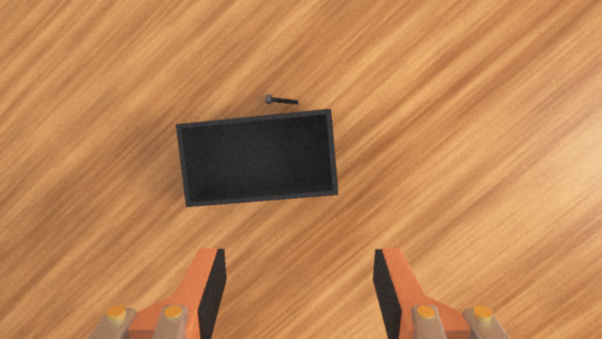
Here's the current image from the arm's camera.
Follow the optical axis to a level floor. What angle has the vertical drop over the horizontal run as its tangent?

~82 deg

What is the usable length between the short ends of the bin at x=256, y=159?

~76mm

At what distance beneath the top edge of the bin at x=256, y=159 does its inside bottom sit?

~26mm

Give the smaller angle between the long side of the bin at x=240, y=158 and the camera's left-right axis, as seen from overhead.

~6 deg

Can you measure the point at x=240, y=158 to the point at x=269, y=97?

~39mm

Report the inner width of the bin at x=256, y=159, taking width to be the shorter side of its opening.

~39mm

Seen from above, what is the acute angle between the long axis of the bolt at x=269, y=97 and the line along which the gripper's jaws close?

~6 deg

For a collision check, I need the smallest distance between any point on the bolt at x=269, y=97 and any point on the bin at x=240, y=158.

~5mm

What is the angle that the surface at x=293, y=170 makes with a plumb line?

~90 deg

